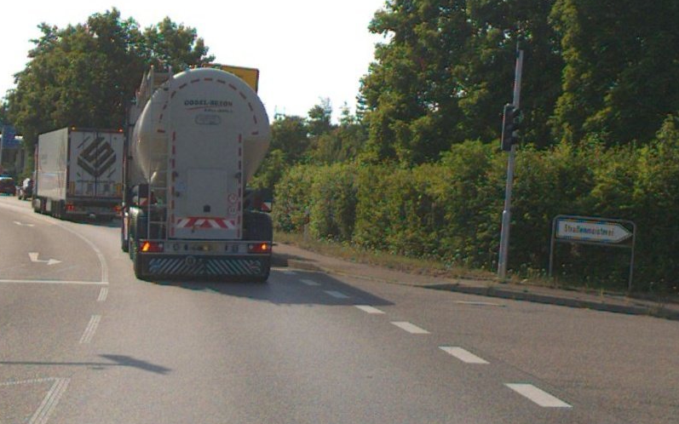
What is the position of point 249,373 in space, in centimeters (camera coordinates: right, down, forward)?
(-81, 138, 1233)

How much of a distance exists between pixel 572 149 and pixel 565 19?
113 inches

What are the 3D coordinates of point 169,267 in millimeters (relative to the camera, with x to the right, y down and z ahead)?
(-3059, 949, 24644)

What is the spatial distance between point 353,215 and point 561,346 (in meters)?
22.2

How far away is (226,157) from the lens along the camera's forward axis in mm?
24955

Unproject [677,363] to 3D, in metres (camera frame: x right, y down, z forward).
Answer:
(3.62, 1.56, 14.84)

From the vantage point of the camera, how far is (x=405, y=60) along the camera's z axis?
1532 inches

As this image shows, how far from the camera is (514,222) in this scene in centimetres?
2834

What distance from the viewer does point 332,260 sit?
3112 centimetres

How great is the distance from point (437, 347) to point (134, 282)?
34.2ft

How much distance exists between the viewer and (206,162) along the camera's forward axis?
81.6ft

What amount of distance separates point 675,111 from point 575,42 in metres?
3.00

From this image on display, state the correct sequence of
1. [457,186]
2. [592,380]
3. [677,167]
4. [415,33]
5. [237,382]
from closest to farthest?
[237,382] < [592,380] < [677,167] < [457,186] < [415,33]

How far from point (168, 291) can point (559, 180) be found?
9527 millimetres

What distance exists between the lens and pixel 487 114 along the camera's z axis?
35.9 m

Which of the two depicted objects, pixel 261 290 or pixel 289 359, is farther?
pixel 261 290

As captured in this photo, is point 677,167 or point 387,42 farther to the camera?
point 387,42

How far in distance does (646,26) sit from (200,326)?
17.4m

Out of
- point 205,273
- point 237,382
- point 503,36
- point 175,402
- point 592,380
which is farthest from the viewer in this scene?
point 503,36

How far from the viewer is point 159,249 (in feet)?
80.9

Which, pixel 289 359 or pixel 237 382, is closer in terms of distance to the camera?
pixel 237 382

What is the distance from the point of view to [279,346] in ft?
48.4

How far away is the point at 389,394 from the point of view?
36.6ft
